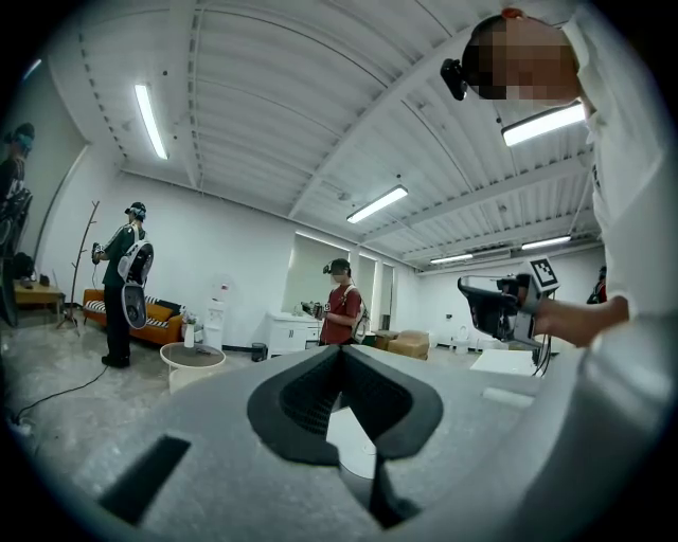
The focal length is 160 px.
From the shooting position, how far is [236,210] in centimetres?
274.9

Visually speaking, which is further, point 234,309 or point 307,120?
point 234,309

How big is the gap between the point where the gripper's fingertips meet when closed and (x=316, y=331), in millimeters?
2966

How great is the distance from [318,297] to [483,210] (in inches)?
149.05

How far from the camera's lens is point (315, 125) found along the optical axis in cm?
140.5

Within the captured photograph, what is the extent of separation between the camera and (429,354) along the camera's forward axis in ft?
12.21

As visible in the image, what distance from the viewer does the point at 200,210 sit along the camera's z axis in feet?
7.72

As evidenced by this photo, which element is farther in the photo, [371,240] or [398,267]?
[398,267]

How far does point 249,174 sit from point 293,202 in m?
0.98

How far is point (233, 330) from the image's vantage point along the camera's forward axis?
2.46 m

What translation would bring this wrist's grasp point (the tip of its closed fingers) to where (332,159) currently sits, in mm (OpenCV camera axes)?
(-96, -1329, 1563)

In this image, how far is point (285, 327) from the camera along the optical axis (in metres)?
2.51

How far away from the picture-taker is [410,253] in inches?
186.20

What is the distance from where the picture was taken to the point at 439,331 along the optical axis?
186.13 inches

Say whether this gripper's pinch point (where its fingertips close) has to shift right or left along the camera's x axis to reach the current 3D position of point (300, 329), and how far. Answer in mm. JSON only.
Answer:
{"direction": "left", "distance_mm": 696}

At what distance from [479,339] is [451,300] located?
1.52m

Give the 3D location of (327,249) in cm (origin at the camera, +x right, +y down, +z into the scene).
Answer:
(-28.7, -44.3, 387.8)

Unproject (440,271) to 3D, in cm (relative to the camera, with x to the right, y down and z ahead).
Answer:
(339.8, 14.4, 488.6)

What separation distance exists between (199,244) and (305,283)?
2.23 m

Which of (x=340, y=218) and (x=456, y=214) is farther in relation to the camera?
(x=340, y=218)

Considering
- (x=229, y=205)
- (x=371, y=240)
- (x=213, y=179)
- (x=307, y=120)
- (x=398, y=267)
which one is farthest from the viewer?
(x=398, y=267)

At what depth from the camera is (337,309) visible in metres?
1.46

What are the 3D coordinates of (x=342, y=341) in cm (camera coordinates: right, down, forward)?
(2.8, 67.8, 137.8)

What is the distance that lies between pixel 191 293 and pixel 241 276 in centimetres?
94.9

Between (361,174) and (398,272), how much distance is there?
3.68 meters

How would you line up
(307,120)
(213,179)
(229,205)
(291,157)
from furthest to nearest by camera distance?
(229,205) > (213,179) > (291,157) > (307,120)

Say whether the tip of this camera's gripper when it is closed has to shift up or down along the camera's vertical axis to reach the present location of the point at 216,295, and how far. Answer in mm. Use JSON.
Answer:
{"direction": "down", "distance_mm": 414}
